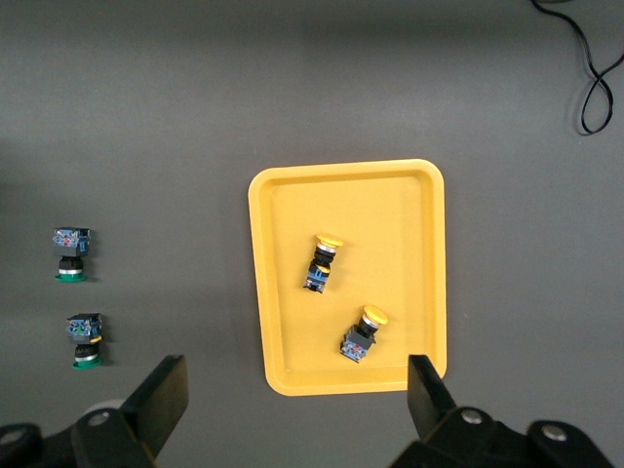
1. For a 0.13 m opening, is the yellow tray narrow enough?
No
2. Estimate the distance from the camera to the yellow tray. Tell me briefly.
Maybe 0.541 m.
